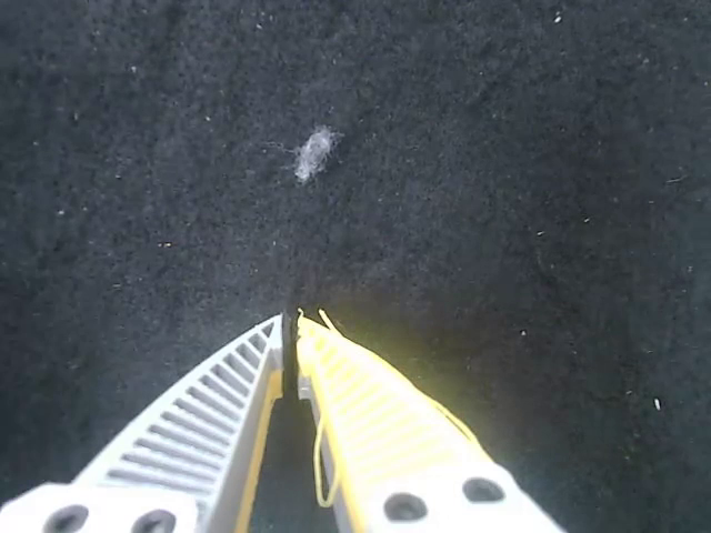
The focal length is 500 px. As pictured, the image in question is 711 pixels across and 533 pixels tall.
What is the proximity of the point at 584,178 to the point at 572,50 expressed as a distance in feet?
0.131

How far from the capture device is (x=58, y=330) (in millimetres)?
145

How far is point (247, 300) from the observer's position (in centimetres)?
14.7

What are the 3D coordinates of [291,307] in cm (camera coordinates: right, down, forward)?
(-1.5, 1.4, 14.8)

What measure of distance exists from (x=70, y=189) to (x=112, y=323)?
0.041 meters

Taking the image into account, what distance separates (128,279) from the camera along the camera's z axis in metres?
0.147

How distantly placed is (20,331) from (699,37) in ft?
0.737

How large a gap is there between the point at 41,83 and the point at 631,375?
194mm

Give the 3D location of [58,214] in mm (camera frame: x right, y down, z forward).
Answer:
(-83, -13, 147)

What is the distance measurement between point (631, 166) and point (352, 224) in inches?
3.42

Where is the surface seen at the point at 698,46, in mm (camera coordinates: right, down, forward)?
(112, -68, 159)

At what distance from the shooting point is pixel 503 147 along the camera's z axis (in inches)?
6.03

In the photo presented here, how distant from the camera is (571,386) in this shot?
5.84 inches

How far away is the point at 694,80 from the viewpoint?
0.158 m

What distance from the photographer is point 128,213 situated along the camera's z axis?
0.486 ft

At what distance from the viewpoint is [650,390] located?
0.149 meters

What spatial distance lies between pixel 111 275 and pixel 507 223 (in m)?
0.117

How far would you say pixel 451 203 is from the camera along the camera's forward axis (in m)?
0.151
